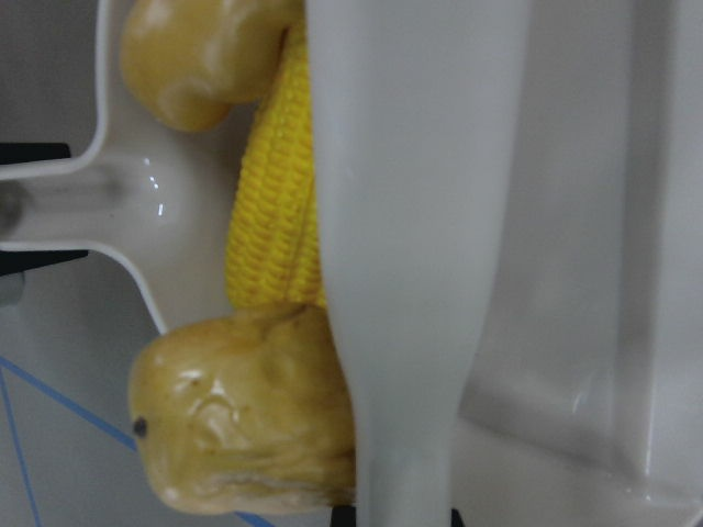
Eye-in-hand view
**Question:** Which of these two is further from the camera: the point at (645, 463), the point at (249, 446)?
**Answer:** point at (645, 463)

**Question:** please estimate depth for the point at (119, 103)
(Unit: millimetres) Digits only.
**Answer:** 158

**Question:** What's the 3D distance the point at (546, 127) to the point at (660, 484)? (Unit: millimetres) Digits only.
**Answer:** 123

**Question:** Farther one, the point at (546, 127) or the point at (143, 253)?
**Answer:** point at (143, 253)

